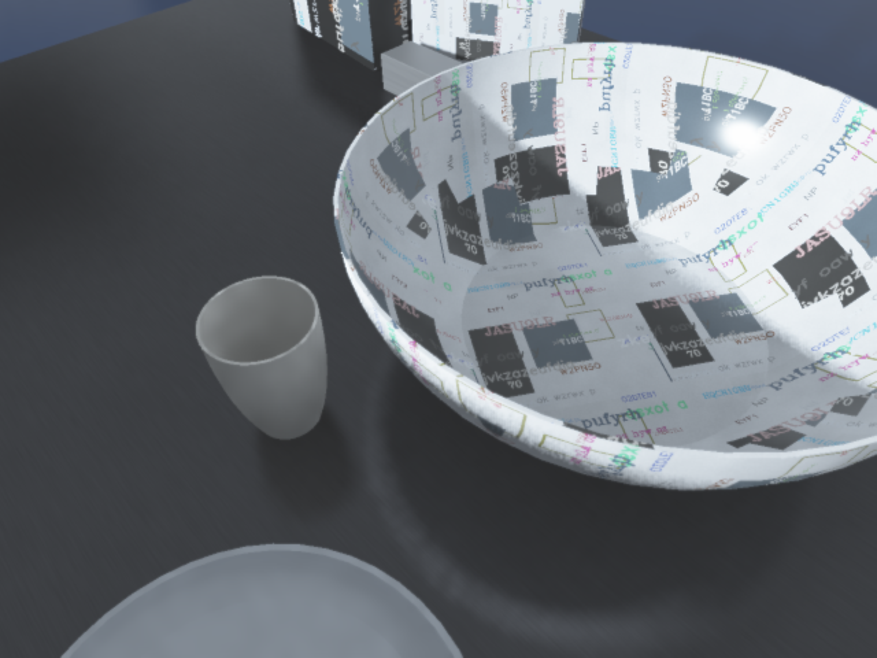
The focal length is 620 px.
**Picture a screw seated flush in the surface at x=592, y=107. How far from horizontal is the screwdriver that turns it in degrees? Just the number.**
24

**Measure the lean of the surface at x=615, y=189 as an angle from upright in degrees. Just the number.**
44

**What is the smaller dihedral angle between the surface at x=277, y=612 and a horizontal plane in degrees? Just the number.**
0

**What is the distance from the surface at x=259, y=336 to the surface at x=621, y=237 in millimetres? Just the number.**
210

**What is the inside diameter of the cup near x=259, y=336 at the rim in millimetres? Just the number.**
44

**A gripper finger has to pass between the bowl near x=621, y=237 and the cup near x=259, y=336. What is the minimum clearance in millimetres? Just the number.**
16

